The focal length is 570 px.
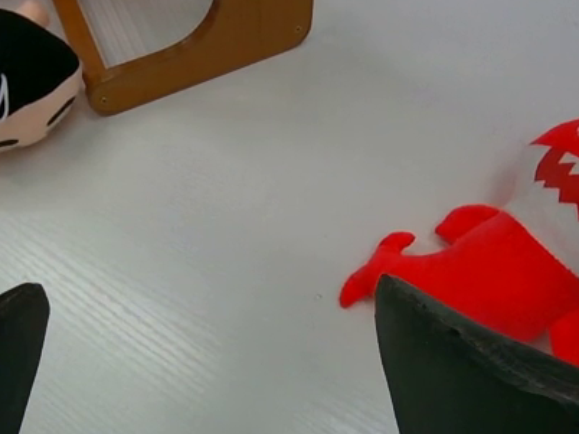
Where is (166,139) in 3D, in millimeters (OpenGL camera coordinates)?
(-96, 61, -438)

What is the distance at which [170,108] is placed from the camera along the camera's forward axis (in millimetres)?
451

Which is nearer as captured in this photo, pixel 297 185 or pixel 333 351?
pixel 333 351

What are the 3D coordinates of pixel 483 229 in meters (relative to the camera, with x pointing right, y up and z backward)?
(0.115, -0.008, -0.354)

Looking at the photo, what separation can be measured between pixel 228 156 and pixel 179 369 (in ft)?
0.536

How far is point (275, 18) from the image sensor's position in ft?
1.443

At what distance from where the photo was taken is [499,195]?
16.69 inches

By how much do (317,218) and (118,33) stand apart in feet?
0.796

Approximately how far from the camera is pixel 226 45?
44.0 cm

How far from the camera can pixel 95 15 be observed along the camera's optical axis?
0.492 meters

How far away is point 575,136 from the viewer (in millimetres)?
353

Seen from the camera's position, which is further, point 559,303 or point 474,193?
point 474,193

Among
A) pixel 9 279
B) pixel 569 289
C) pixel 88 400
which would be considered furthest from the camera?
pixel 9 279

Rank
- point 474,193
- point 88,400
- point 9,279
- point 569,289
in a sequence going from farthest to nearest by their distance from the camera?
point 474,193 > point 9,279 > point 88,400 > point 569,289

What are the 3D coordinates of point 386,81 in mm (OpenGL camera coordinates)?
(77, 109, -468)

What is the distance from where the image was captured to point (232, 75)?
0.467 meters

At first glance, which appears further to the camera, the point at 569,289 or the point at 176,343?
the point at 176,343

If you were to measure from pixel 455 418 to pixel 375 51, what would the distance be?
0.422 metres

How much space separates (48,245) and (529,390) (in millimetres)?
376

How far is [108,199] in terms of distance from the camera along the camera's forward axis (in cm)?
41.2

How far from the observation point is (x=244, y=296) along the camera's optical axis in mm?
382

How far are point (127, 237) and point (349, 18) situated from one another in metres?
0.269

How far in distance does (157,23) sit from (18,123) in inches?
6.70
